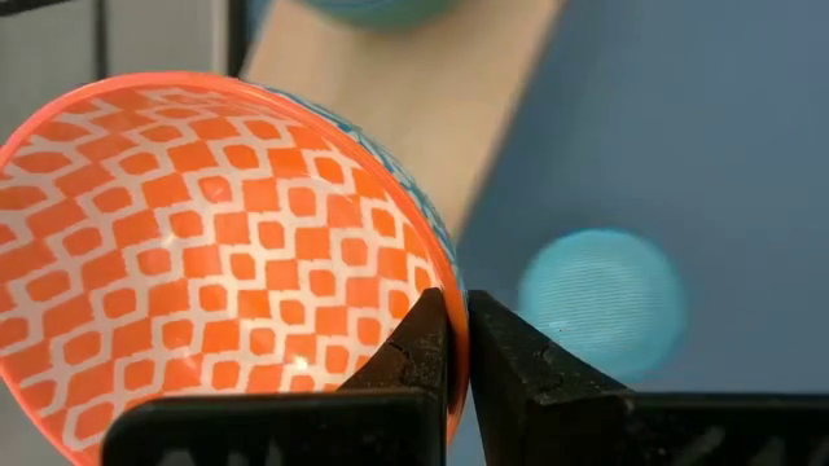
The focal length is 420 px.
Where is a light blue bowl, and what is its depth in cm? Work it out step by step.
Pixel: (600, 293)
Opposite edges: (539, 253), (677, 339)
Apparent size = √((677 − 539)² + (339 − 253)²) = 163 px
Physical size ≈ 12.5 cm
Distance from the camera = focal length × physical size / apparent size = 420 × 12.5 / 163 = 32.2 cm
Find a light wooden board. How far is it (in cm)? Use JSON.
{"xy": [424, 84], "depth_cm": 27.4}
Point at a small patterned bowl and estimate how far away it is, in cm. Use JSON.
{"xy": [226, 250], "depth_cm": 15.0}
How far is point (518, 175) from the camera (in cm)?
42.2
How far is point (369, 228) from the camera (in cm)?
14.0
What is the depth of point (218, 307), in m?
0.152
